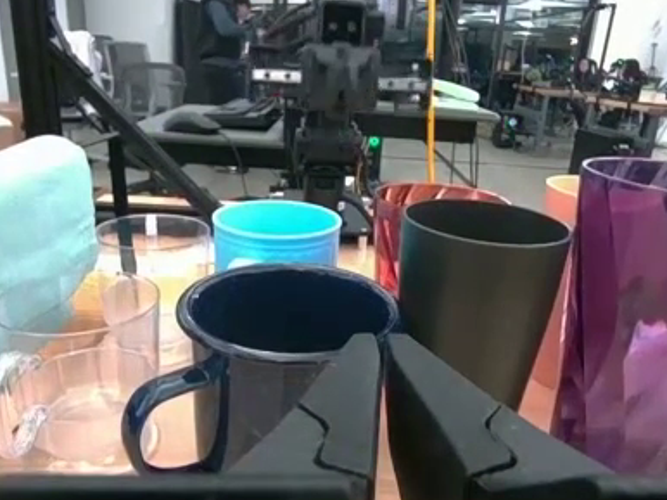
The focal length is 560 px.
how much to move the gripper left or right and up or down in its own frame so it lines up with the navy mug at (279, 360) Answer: 32 mm to the left / 57 mm down
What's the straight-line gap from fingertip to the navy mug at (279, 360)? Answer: 115 mm
